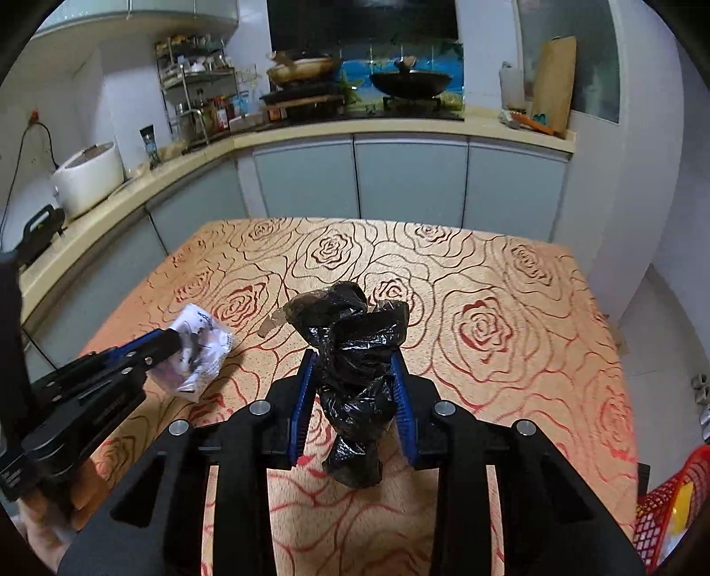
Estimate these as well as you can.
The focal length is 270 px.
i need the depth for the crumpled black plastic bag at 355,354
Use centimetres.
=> 11.7 centimetres
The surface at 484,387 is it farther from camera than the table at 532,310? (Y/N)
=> N
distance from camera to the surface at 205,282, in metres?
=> 0.329 metres
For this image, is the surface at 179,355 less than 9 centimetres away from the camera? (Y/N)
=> N
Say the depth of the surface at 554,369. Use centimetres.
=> 18.4 centimetres
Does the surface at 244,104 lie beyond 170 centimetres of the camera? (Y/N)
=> N
